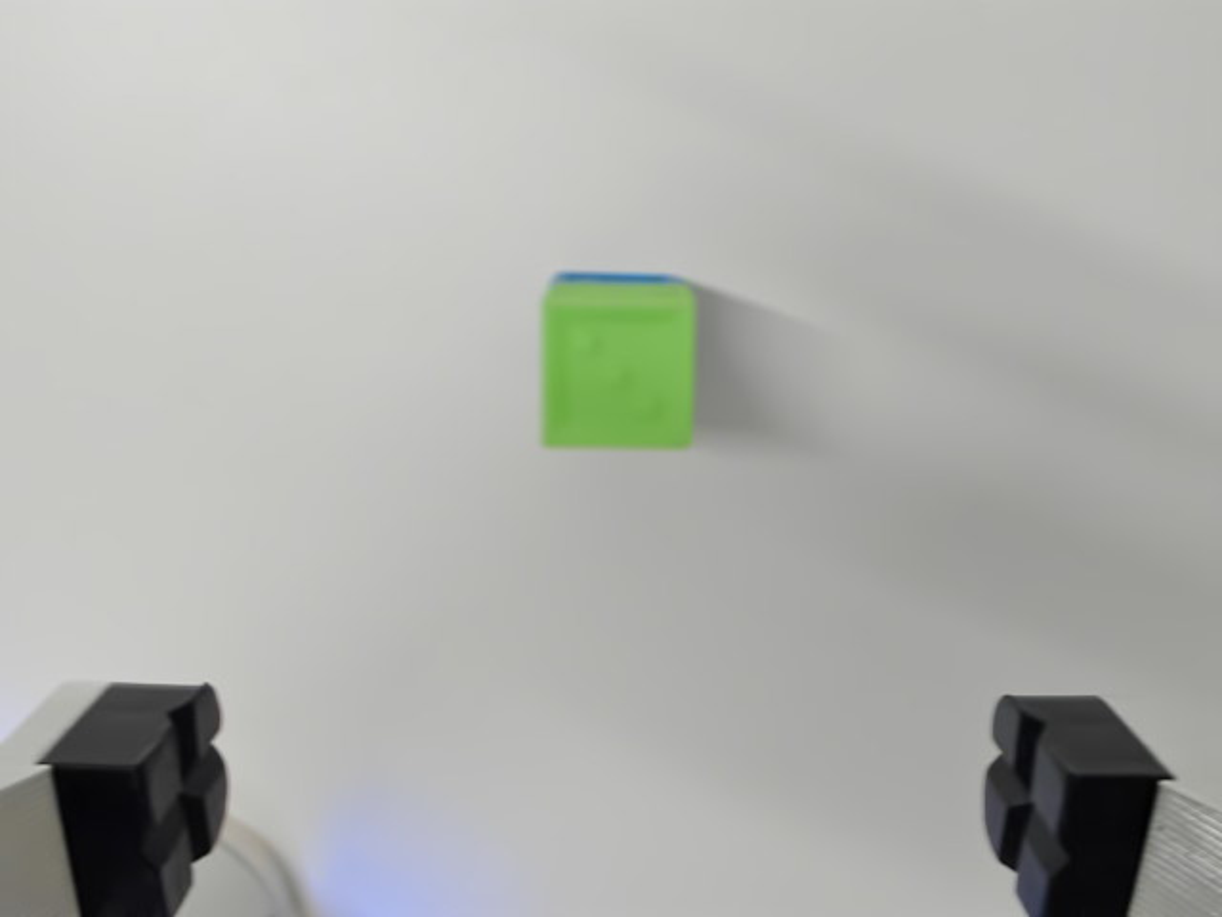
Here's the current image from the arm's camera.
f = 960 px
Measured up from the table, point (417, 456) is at 0.0 cm.
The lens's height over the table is 43.7 cm.
